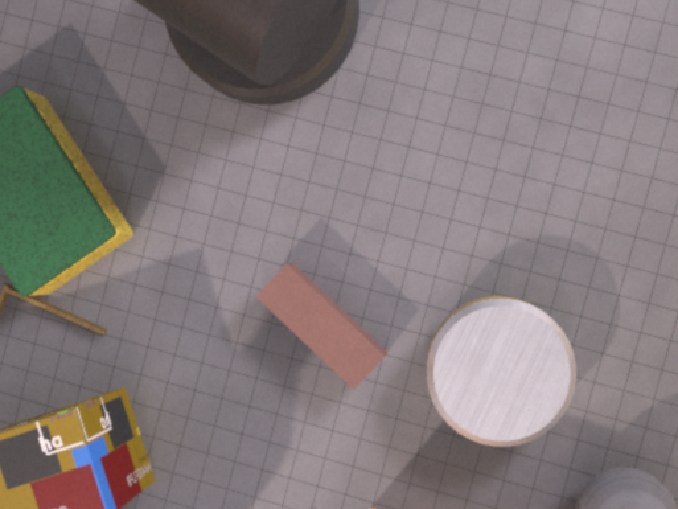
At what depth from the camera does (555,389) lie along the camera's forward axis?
483mm

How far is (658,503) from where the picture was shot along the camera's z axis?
0.463 metres

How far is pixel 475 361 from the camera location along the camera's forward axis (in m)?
0.489

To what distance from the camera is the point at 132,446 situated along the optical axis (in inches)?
20.86

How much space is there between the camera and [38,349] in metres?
0.556

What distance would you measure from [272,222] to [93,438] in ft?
0.542

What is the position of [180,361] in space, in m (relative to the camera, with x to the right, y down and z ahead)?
(-0.100, 0.068, 0.545)

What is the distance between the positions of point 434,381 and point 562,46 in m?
0.214

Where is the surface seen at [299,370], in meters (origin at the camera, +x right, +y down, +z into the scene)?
(-0.025, 0.072, 0.536)

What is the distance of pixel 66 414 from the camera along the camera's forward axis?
1.551 ft

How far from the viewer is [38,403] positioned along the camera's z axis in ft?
1.825

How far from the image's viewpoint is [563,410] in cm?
48.5

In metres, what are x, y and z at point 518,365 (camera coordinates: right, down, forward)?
(0.102, 0.063, 0.486)

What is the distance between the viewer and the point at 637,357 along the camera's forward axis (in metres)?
0.512
